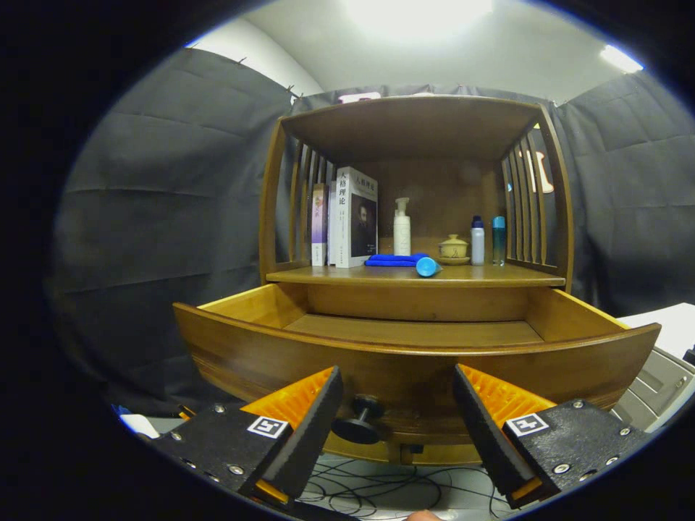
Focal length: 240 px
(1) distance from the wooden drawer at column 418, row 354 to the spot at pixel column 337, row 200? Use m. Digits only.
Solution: 0.471
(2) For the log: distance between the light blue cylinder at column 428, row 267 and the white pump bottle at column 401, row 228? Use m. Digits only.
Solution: 0.261
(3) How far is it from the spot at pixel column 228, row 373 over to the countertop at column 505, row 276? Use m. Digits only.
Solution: 0.420
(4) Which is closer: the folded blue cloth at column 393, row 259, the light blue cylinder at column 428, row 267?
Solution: light blue cylinder
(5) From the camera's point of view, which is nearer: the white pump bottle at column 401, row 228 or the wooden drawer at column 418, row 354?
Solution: wooden drawer
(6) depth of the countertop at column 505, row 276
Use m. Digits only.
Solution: 0.318
